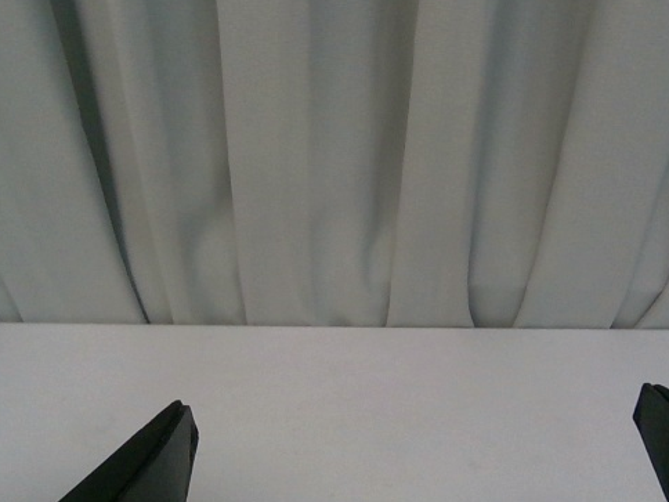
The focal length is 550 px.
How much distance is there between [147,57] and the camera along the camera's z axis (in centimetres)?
40.5

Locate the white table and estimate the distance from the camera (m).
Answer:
(390,401), 0.459 m

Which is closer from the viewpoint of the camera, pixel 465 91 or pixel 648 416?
pixel 648 416

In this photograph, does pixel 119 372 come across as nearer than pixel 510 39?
No

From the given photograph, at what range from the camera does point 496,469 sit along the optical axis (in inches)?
15.41

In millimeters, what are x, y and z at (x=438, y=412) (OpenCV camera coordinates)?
(86, 133, 444)

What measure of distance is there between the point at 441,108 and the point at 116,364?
0.367 meters

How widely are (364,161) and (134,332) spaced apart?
0.294 metres

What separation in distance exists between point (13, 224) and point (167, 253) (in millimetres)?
139

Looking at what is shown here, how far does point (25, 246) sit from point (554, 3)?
19.16 inches

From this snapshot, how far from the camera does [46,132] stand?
1.462 ft

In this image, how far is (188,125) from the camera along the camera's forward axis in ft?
1.459

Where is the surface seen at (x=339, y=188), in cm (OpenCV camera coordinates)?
(0.4, -5.1, 46.1)

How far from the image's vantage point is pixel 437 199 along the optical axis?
446 millimetres

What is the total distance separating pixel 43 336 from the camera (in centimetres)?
55.4

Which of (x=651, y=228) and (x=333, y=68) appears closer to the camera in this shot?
(x=333, y=68)

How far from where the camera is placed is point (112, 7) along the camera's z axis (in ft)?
1.253

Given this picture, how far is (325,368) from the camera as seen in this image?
498 mm
